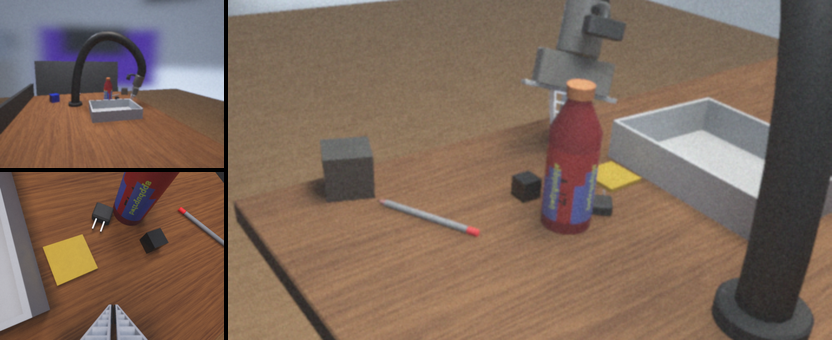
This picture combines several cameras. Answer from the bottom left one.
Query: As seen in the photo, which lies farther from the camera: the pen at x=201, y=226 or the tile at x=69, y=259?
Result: The pen.
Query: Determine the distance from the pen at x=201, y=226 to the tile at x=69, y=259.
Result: 25.0 cm.
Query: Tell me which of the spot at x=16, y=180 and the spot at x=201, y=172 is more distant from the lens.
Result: The spot at x=201, y=172.
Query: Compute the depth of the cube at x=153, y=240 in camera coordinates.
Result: 17.9 cm.
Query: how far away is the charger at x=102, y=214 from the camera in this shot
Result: 18.6 cm.
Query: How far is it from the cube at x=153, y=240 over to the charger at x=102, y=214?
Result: 8.6 cm.
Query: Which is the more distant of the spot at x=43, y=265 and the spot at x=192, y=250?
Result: The spot at x=192, y=250.
